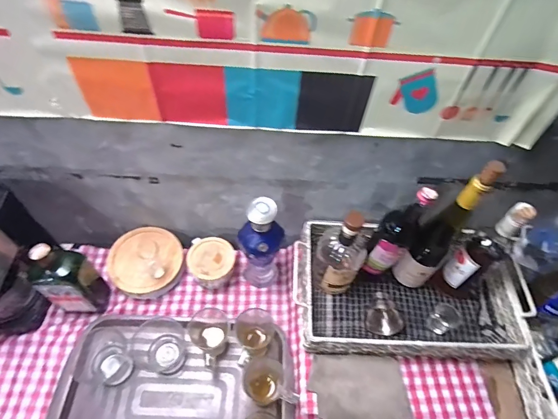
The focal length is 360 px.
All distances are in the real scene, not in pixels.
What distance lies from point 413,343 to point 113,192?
0.643 meters

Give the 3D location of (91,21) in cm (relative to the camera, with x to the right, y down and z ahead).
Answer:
(-23.2, -23.2, 44.4)

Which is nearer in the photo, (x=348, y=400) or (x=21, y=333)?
(x=348, y=400)

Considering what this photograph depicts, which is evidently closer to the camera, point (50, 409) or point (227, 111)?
point (227, 111)

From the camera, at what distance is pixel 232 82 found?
0.509 metres

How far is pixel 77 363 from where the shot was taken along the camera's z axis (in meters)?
0.692

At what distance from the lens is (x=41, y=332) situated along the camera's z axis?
0.724m

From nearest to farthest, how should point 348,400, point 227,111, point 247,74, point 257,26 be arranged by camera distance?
point 257,26 → point 247,74 → point 227,111 → point 348,400

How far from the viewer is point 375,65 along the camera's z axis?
49.0 cm

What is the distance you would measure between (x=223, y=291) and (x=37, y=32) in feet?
1.841

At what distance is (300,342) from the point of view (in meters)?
0.710

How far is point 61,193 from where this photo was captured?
72.7 centimetres

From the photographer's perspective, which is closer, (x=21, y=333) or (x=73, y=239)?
(x=21, y=333)

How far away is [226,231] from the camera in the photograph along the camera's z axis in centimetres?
82.9

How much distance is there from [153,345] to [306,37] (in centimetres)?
60.7

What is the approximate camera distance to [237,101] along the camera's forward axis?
535 millimetres

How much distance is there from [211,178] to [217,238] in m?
0.163

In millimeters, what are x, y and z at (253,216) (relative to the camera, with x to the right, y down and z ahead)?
(-43, 11, 620)

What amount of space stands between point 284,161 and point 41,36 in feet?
1.271

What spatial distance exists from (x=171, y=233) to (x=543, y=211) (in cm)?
77.0

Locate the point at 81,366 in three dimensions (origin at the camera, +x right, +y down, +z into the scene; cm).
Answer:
(-38.0, 30.2, 69.1)

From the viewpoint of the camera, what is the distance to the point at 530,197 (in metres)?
0.713

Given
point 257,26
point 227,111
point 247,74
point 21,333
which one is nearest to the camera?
point 257,26
